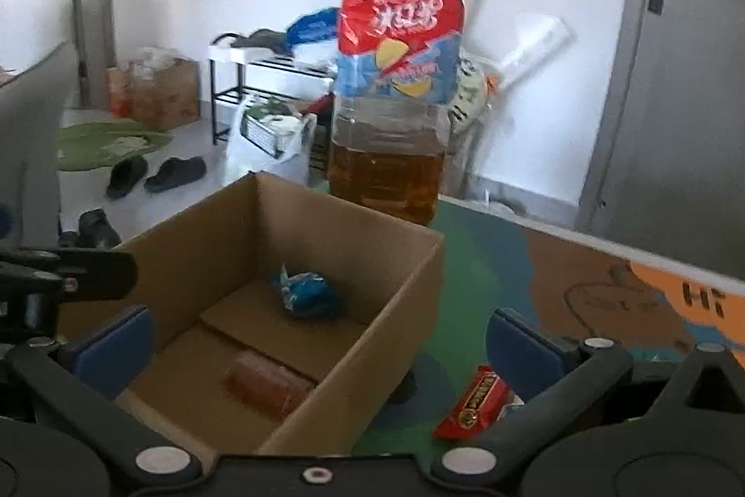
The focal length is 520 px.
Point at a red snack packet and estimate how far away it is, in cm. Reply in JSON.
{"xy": [486, 395], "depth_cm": 30.6}
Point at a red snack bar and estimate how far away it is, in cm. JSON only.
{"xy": [258, 382], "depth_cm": 30.4}
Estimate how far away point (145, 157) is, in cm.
230.0
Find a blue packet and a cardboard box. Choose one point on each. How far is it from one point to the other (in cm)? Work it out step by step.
Blue packet: pixel (308, 297), depth ≈ 36.3 cm
Cardboard box: pixel (207, 266), depth ≈ 36.7 cm
Offset across the image ≈ 7.6 cm
Depth offset = 36.7 − 36.3 = 0.4 cm
Total distance = √(offset across the image² + depth offset²) = √(7.6² + 0.4²) = 7.6 cm
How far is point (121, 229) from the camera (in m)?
1.768
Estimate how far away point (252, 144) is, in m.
1.927
